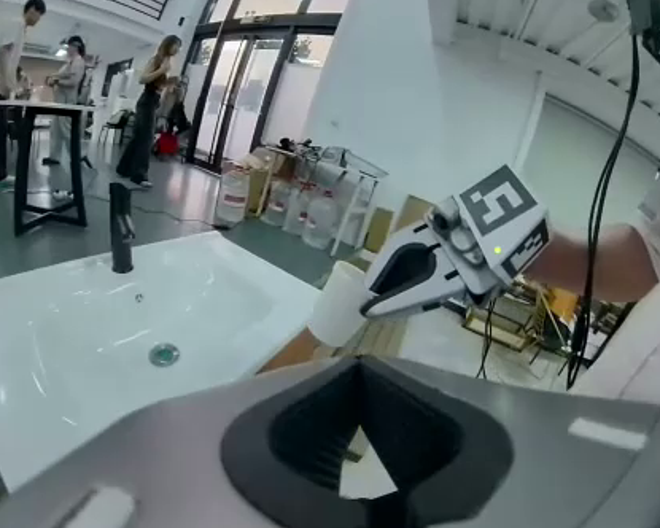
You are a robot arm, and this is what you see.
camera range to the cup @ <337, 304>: 0.8 feet
